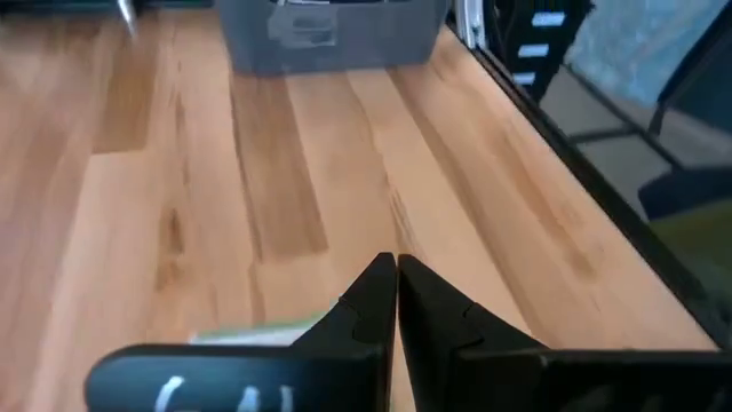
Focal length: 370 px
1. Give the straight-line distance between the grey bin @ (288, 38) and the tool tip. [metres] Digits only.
0.237
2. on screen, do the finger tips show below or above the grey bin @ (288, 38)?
below
